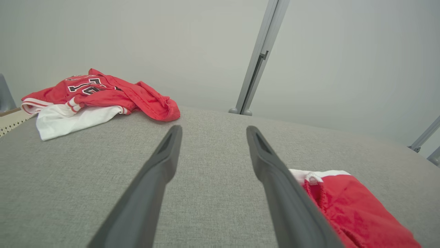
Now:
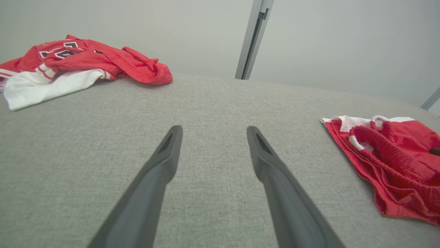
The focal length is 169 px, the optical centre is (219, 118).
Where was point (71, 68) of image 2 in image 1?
[96, 105]
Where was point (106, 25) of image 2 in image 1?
[123, 56]
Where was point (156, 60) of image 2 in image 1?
[167, 98]
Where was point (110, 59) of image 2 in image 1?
[128, 95]
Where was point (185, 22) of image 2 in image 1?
[193, 58]
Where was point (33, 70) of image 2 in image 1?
[61, 102]
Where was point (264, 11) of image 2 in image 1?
[264, 52]
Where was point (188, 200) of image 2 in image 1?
[189, 233]
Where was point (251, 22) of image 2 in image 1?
[252, 61]
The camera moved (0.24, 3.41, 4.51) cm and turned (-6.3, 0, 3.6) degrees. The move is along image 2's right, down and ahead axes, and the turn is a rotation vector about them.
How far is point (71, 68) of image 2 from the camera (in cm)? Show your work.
In image 1: (96, 105)
Lens distortion: too large to triangulate
Depth: about 24.8 cm
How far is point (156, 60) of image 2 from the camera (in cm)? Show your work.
In image 1: (167, 98)
Lens distortion: small
Without the rotation = (167, 98) rotated by (6.3, 0, -3.6) degrees = (164, 82)
Shift in y = 82 - 60 = 22 px
Pixels from centre = 82 - 118 = -36 px
Depth = (focal length * move down - pixels from centre * move ahead) / shift = (169 * 3.41 - (-36) * 4.51) / 22 = (576.29 - (-162.36)) / 22 = 738.65 / 22 = 33.6 cm
